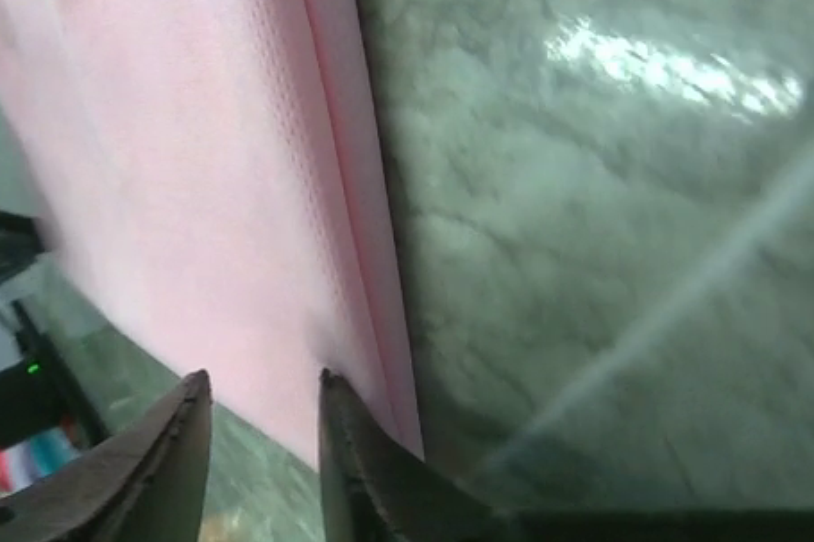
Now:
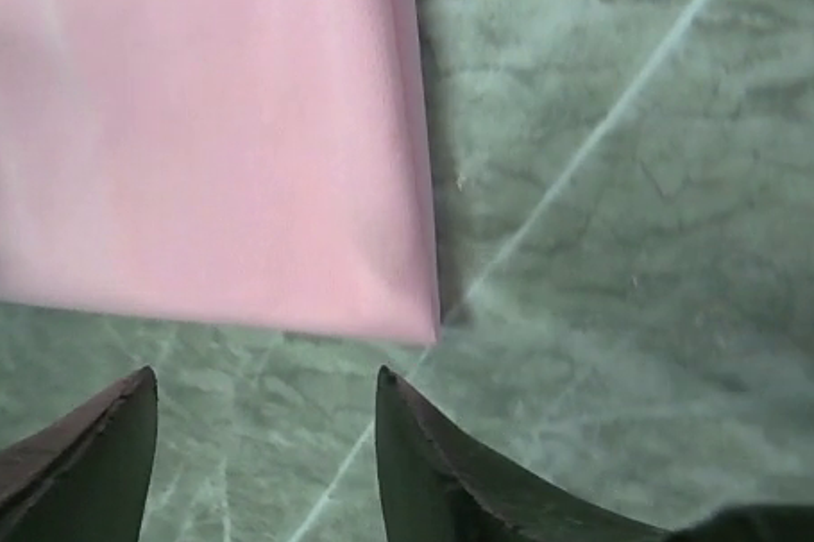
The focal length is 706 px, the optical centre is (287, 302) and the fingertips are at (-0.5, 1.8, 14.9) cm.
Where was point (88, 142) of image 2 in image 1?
[117, 185]
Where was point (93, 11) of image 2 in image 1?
[93, 56]
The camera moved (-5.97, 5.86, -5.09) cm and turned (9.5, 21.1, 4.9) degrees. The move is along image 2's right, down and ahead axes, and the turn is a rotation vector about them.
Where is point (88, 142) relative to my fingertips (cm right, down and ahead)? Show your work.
Same point in image 1: (117, 185)
Lens distortion: small
With the camera's turn undone = (117, 185) rotated by (-9.5, -21.1, -4.9) degrees = (-203, 324)
Disparity in x = -203 - 88 = -291 px
Pixels from centre = -203 - 287 = -490 px
Depth = (focal length * move right - pixels from centre * move ahead) / disparity = (706 * (-5.97) - (-490) * (-5.09)) / (-291) = (-4214.82 - 2494.1) / (-291) = -6708.92 / (-291) = 23.1 cm
Right of the camera = (x - centre x) * depth / focal length = (88 - 287) * 23.1 / 706 = -6.5 cm
Down from the camera = (y - centre y) * depth / focal length = (142 - 302) * 23.1 / 706 = -5.2 cm
From the fingertips = (right, down, depth) - fingertips = (-6.5, -5.2, 23.1) - (-0.5, 1.8, 14.9) = (-6.0, -7.0, 8.2) cm
Between the fingers? no
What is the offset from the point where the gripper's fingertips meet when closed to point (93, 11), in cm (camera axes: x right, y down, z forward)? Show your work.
Same point in image 1: (93, 56)
Lens distortion: small
With the camera's turn undone = (93, 56) rotated by (-9.5, -21.1, -4.9) degrees = (-237, 179)
Disparity in x = -237 - 93 = -330 px
Pixels from centre = -237 - 287 = -524 px
Depth = (focal length * move right - pixels from centre * move ahead) / disparity = (706 * (-5.97) - (-524) * (-5.09)) / (-330) = (-4214.82 - 2667.16) / (-330) = -6881.98 / (-330) = 20.9 cm
Right of the camera = (x - centre x) * depth / focal length = (93 - 287) * 20.9 / 706 = -5.7 cm
Down from the camera = (y - centre y) * depth / focal length = (11 - 302) * 20.9 / 706 = -8.6 cm
From the fingertips = (right, down, depth) - fingertips = (-5.7, -8.6, 20.9) - (-0.5, 1.8, 14.9) = (-5.2, -10.4, 6.0) cm
Between the fingers? no
